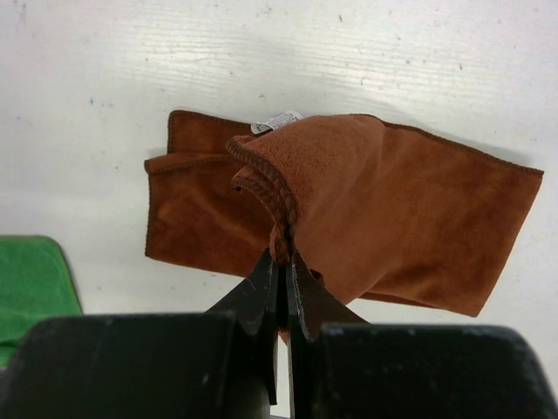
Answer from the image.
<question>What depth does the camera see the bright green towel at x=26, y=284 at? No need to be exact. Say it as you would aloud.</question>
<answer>Fifteen inches.</answer>
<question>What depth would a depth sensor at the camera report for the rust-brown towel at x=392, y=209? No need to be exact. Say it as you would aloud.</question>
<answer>Twelve inches.</answer>
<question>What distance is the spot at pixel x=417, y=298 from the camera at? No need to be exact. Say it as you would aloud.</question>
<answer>Thirteen inches.</answer>
